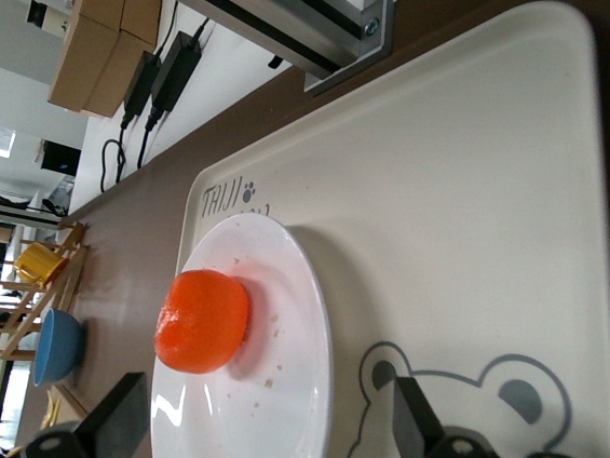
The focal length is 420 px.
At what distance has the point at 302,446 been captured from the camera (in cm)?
23.4

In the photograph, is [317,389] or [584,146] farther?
[317,389]

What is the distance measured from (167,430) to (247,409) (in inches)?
3.57

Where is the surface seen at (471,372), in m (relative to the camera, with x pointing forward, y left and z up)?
(0.182, -0.073, -0.063)

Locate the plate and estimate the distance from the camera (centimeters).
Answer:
[278, 426], 26.3 centimeters

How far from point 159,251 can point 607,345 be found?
0.47 meters

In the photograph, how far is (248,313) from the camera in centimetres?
30.8

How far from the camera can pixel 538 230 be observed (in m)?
0.17

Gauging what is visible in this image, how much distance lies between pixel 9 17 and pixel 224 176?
7.937 feet

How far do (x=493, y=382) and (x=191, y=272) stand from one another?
0.21 m

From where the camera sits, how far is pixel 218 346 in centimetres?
28.6

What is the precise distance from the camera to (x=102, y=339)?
0.64 metres

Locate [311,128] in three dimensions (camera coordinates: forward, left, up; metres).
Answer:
(0.310, -0.005, 0.075)

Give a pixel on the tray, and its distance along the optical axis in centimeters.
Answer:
(472, 220), 19.8 centimeters

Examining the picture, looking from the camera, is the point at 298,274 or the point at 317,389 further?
the point at 298,274

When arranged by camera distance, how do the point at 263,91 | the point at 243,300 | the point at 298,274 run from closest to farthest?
the point at 298,274
the point at 243,300
the point at 263,91

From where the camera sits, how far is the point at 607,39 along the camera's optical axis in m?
0.17

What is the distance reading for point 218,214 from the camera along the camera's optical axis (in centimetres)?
40.5

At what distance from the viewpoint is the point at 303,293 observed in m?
0.25
